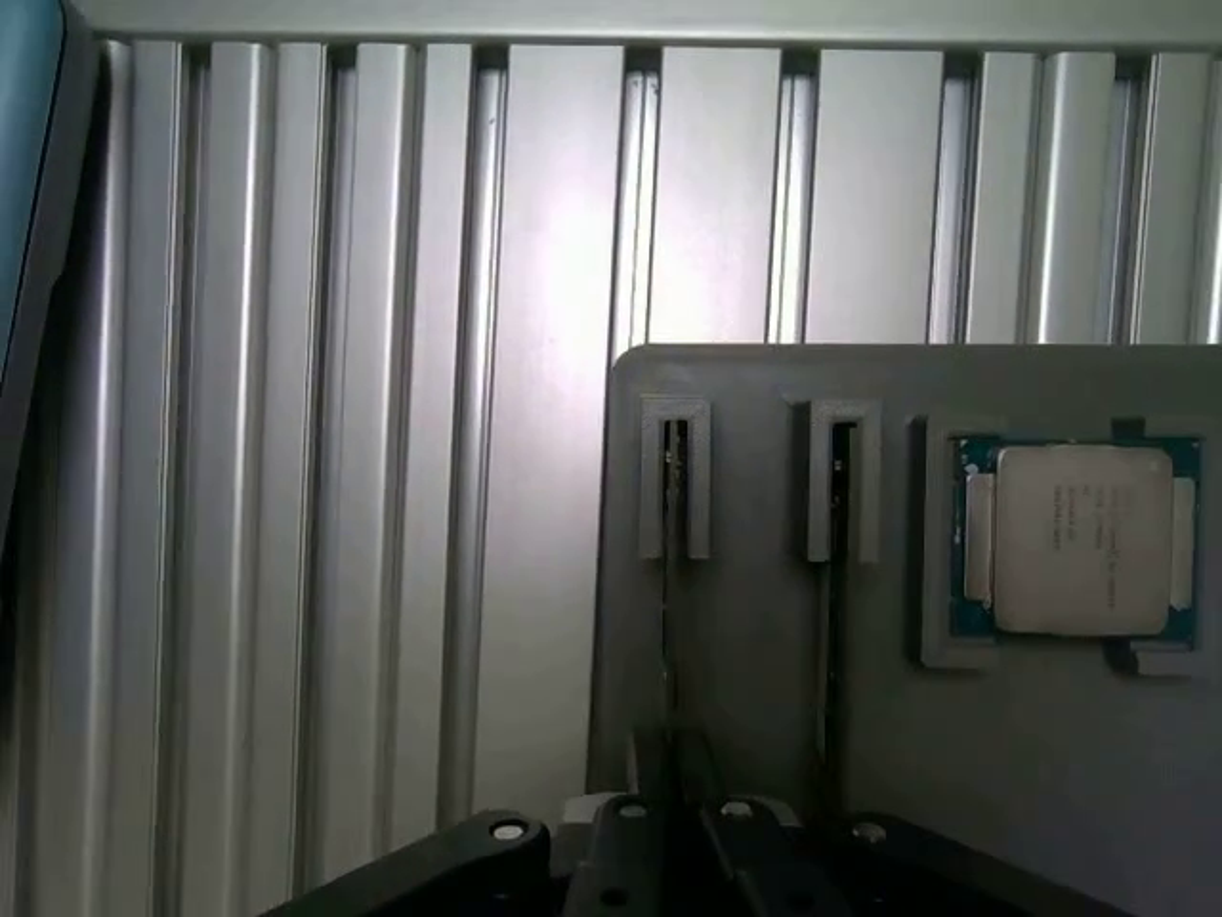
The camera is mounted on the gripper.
<question>the square silver processor located at column 1083, row 537, width
A) 2.0 cm
B) 4.1 cm</question>
<answer>B</answer>
<question>How far into the scene is the square silver processor located at column 1083, row 537, counting from the camera?
A) 16.9 cm
B) 28.7 cm</question>
<answer>A</answer>
<question>Work out how far the grey holder located at column 764, row 726 is from the camera's viewpoint.
A) 9.4 cm
B) 18.7 cm
C) 73.2 cm
D) 37.0 cm</question>
<answer>B</answer>
